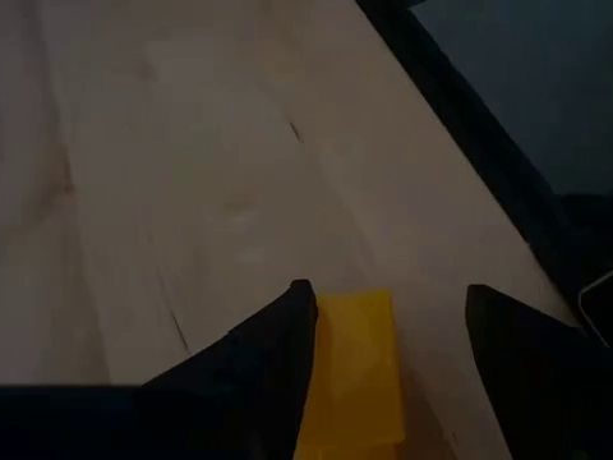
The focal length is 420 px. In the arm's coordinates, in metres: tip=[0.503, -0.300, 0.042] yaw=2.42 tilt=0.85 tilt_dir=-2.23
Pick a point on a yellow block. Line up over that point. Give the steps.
Yellow block: pixel (355, 371)
Going straight down, the gripper lands at: (397, 335)
Error right in the picture ≈ -0.012 m
Error up in the picture ≈ -0.015 m
Picture right, in the arm's axes = (cos(yaw), sin(yaw)) = (cos(2.42), sin(2.42)) = (-0.751, 0.661)
Picture up, in the arm's axes = (-sin(yaw), cos(yaw)) = (-0.661, -0.751)
Move = error right * picture right + error up * picture up = -0.012 * (-0.751, 0.661) + (-0.015) * (-0.661, -0.751) = (0.019, 0.003) m
Target = tip + move = (0.503, -0.300) + (0.019, 0.003) = (0.522, -0.297) m
Distance to move = sqrt(0.019^2 + 0.003^2) = 0.019 m
Lined up to begin with (within 0.02 m)? 0.019 < 0.02, so yes
